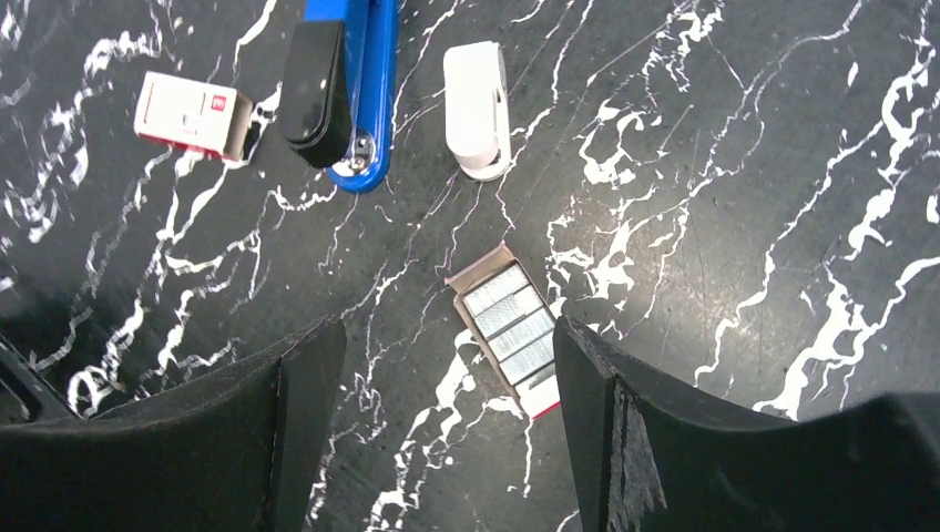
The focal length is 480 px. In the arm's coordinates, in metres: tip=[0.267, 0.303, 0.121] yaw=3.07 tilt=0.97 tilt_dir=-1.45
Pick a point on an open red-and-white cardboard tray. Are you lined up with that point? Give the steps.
Open red-and-white cardboard tray: pixel (511, 326)
Spot straight below the gripper: (503, 319)
Error right in the image ≈ 0.003 m
Error up in the image ≈ -0.004 m
Image right, in the arm's axes = (cos(yaw), sin(yaw)) = (cos(3.07), sin(3.07)) = (-0.997, 0.072)
Image up, in the arm's axes = (-sin(yaw), cos(yaw)) = (-0.072, -0.997)
Move = error right × image right + error up × image up = 0.003 × (-0.997, 0.072) + (-0.004) × (-0.072, -0.997) = (-0.003, 0.004) m
Target = tip + move = (0.267, 0.303) + (-0.003, 0.004) = (0.264, 0.307) m
Length of the move = √((-0.003)² + 0.004²) = 0.005 m
Lined up (within 0.02 m)? 0.005 < 0.02, so yes
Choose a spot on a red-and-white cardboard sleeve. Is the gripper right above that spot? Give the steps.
Red-and-white cardboard sleeve: pixel (190, 114)
Spot straight below the gripper: (503, 319)
Error right in the image ≈ -0.186 m
Error up in the image ≈ 0.121 m
Image right, in the arm's axes = (cos(yaw), sin(yaw)) = (cos(3.07), sin(3.07)) = (-0.997, 0.072)
Image up, in the arm's axes = (-sin(yaw), cos(yaw)) = (-0.072, -0.997)
Move = error right × image right + error up × image up = -0.186 × (-0.997, 0.072) + 0.121 × (-0.072, -0.997) = (0.177, -0.134) m
Target = tip + move = (0.267, 0.303) + (0.177, -0.134) = (0.444, 0.169) m
Length of the move = √(0.177² + (-0.134)²) = 0.222 m
Lined up (within 0.02 m)? 0.222 ≥ 0.02, so no
